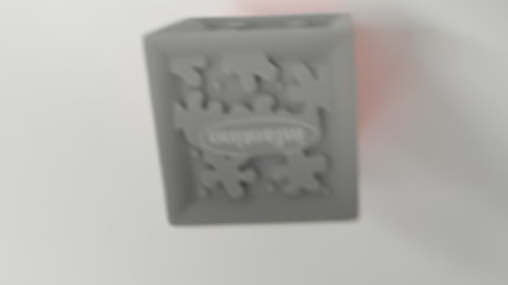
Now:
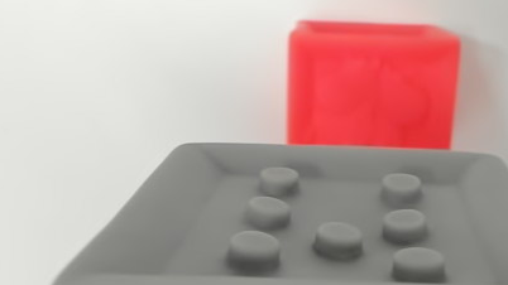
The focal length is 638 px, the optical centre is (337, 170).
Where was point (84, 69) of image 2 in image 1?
[26, 81]
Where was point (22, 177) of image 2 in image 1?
out of view
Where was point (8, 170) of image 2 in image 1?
out of view
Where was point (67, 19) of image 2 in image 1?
[7, 35]
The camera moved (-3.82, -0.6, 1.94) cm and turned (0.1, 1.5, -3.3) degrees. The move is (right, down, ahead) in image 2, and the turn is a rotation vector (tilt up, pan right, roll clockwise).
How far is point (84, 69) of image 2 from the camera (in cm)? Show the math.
Same point in image 1: (26, 81)
Lens distortion: small
Without the rotation = (26, 81) rotated by (-0.1, -1.5, 3.3) degrees = (11, 63)
Shift in x = 11 - 84 = -73 px
Pixels from centre = 11 - 337 = -326 px
Depth = (focal length * move right - pixels from centre * move ahead) / shift = (638 * (-3.82) - (-326) * 1.94) / (-73) = (-2437.16 - (-632.44)) / (-73) = -1804.72 / (-73) = 24.7 cm
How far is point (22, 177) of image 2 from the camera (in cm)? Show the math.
Same point in image 1: out of view, so can't triangulate
Estimated depth ≈ 26.6 cm
